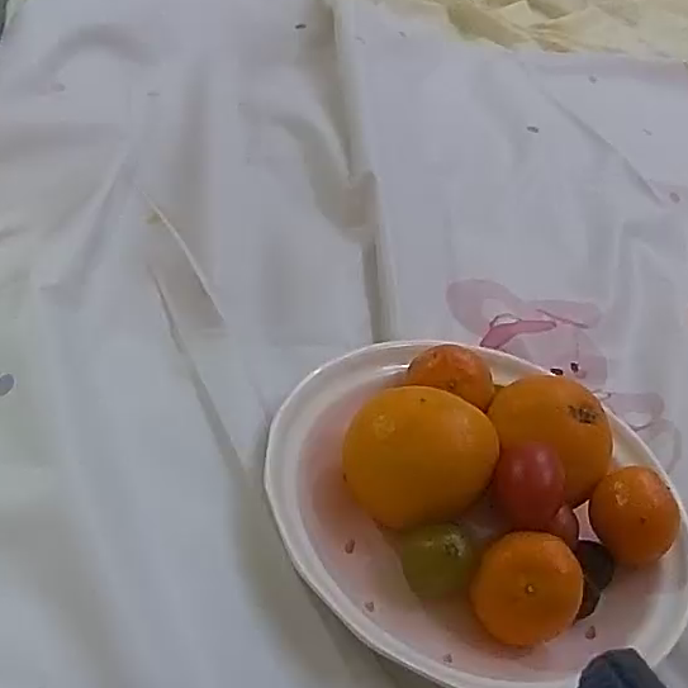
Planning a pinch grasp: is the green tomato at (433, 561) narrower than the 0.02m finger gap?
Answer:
No
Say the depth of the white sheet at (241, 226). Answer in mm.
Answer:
The depth is 444mm.
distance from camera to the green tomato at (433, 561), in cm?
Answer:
Its depth is about 29.1cm.
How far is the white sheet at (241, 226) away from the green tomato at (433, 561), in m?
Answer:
Estimated: 0.240m.
